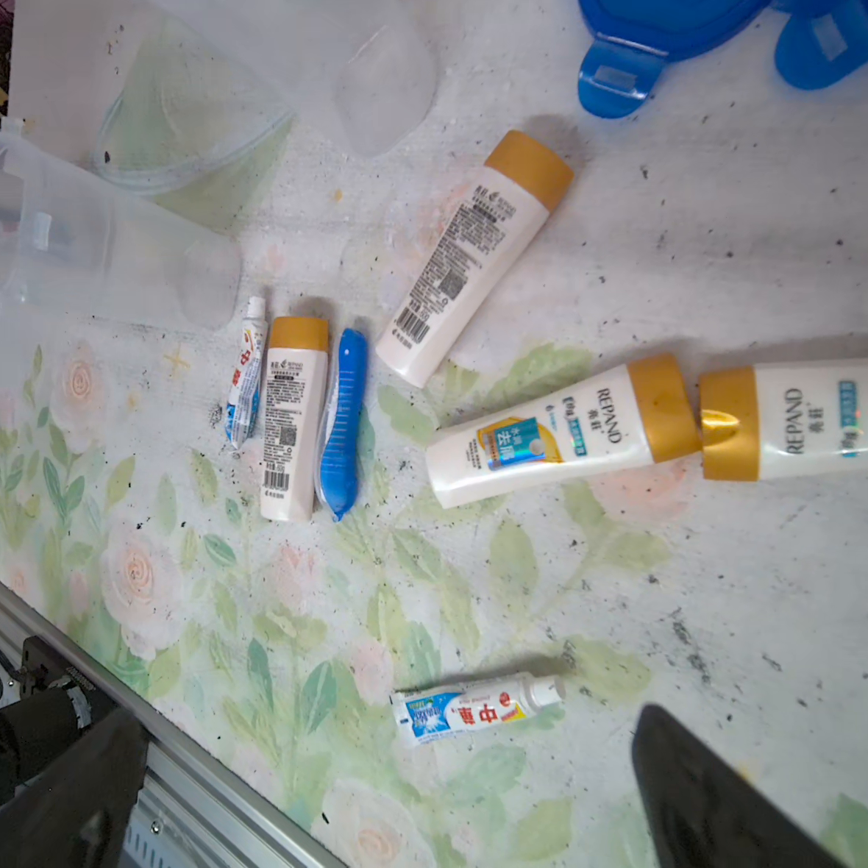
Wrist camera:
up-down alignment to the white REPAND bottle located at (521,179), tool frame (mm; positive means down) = -88
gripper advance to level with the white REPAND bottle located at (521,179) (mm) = 195
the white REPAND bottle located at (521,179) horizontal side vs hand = right
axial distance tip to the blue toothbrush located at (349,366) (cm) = 22.0
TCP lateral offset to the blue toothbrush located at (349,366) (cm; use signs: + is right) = -2.2
